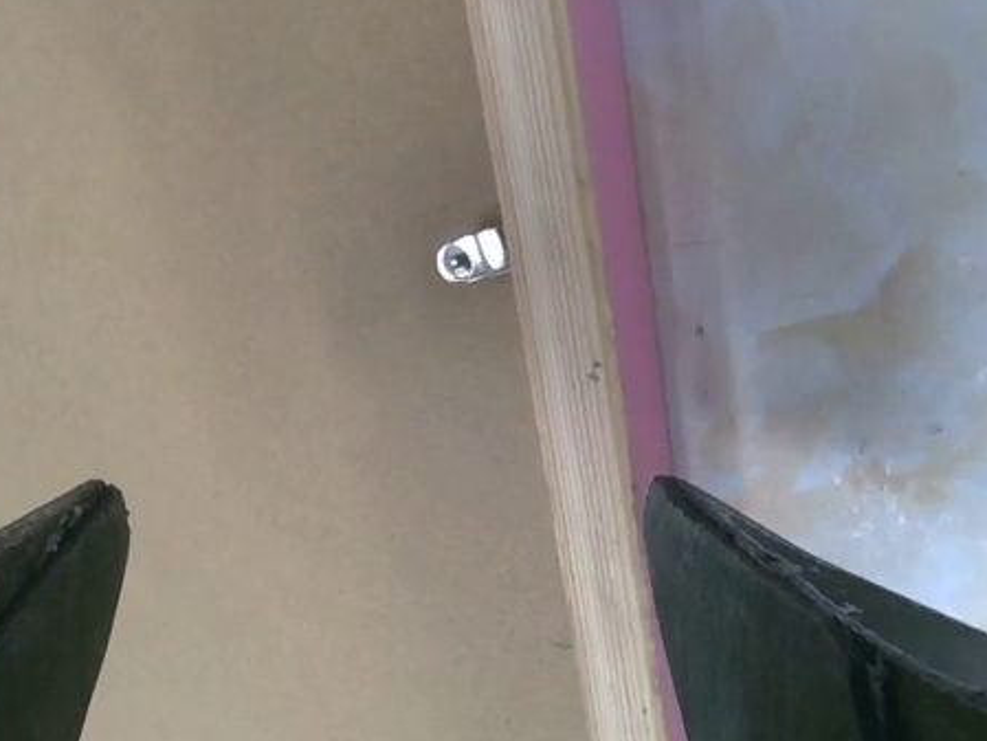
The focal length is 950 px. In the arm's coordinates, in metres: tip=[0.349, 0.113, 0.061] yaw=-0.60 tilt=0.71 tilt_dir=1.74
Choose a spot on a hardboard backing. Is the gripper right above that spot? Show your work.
Hardboard backing: pixel (36, 73)
Spot straight below the gripper: (496, 405)
Offset right in the image ~ -0.115 m
Offset up in the image ~ 0.056 m
Image right, in the arm's axes = (cos(yaw), sin(yaw)) = (cos(-0.60), sin(-0.60)) = (0.825, -0.565)
Image up, in the arm's axes = (-sin(yaw), cos(yaw)) = (0.565, 0.825)
Move = offset right * image right + offset up * image up = -0.115 * (0.825, -0.565) + 0.056 * (0.565, 0.825) = (-0.063, 0.111) m
Target = tip + move = (0.349, 0.113) + (-0.063, 0.111) = (0.286, 0.224) m
Distance to move = sqrt((-0.063)**2 + 0.111**2) = 0.128 m
Lined up (within 0.02 m)? 0.128 >= 0.02, so no
